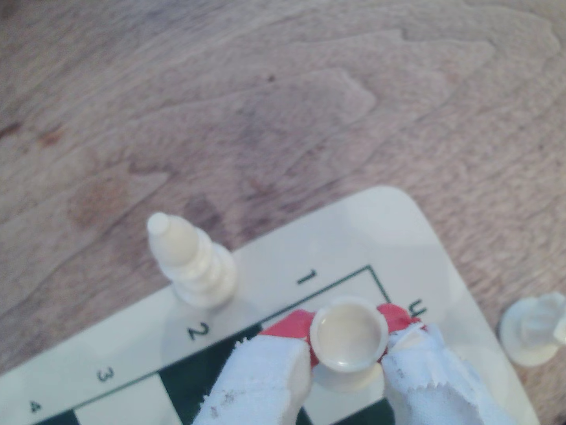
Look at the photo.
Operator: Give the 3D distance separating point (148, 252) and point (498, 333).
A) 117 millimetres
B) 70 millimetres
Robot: A) 117 millimetres
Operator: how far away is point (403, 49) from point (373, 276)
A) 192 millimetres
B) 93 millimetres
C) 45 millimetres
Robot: B) 93 millimetres
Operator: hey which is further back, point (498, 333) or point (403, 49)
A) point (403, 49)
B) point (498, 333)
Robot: A) point (403, 49)
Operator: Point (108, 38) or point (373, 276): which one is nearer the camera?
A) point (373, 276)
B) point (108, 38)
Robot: A) point (373, 276)
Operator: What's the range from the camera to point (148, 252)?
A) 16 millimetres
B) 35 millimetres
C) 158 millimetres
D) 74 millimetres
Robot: C) 158 millimetres
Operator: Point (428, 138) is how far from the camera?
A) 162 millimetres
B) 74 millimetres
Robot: A) 162 millimetres
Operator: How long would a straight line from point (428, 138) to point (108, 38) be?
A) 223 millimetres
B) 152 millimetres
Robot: B) 152 millimetres
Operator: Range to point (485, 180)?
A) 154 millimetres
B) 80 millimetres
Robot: A) 154 millimetres
